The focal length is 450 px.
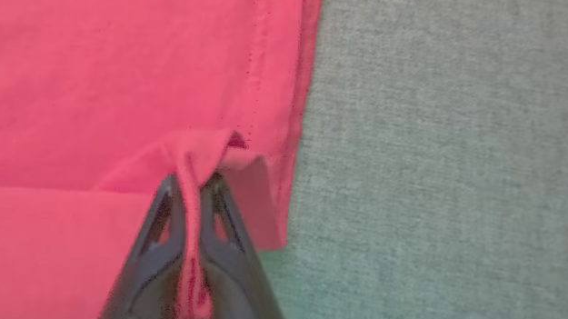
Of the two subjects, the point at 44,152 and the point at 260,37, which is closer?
the point at 44,152

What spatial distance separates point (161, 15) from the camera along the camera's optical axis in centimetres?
17.4

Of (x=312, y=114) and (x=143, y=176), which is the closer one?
(x=143, y=176)

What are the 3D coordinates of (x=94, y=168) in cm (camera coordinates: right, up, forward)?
(-6.8, -0.3, 15.2)

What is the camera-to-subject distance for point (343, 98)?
0.578 feet

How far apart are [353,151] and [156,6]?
9.6cm

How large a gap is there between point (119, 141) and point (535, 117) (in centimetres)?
15.1

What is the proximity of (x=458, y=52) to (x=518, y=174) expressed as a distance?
0.163 feet

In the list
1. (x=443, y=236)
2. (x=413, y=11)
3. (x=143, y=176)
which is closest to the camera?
(x=143, y=176)

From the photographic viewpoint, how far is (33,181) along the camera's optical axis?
14.9 cm

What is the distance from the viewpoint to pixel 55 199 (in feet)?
0.455

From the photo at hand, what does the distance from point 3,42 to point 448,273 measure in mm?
187

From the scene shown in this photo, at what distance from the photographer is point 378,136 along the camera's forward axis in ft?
0.569

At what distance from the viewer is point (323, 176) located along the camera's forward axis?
167 mm

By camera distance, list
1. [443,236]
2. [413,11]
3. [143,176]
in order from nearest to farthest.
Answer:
[143,176]
[443,236]
[413,11]

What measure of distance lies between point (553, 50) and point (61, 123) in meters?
0.188

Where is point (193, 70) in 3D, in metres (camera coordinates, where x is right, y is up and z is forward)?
(-0.034, 0.034, 0.168)

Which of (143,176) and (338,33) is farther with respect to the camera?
(338,33)

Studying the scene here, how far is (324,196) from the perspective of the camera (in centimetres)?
16.6

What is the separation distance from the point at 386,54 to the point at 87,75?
11.6 cm

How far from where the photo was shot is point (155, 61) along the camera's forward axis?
0.168 m

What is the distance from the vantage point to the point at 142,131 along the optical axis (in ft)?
0.517

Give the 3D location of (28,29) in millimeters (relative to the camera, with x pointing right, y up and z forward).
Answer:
(-104, 54, 166)
